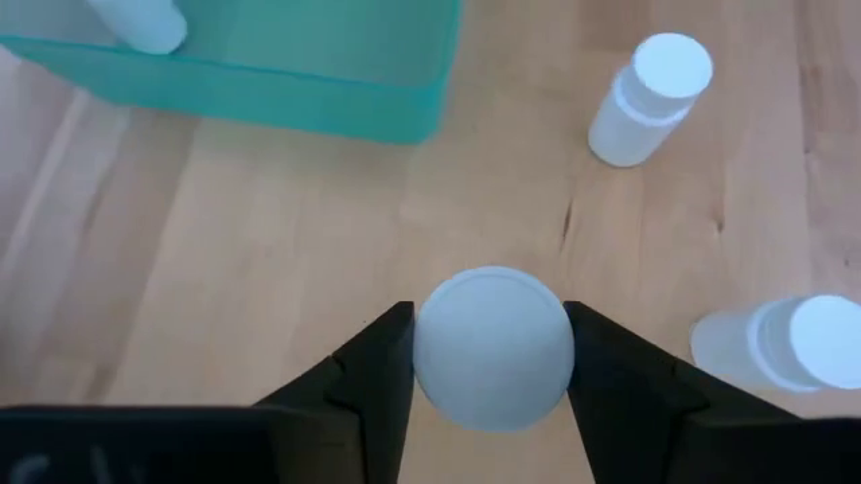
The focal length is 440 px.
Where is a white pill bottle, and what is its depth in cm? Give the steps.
Position in the image: (494, 348)
Edges: (493, 266), (493, 432)
Span in pixels = 432 − 266 = 166 px
Physical span ≈ 3.5 cm
Depth = focal length × physical span / span in pixels = 440 × 3.5 / 166 = 9.3 cm
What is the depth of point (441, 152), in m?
0.270
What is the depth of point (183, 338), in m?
0.244
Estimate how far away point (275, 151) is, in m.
0.274
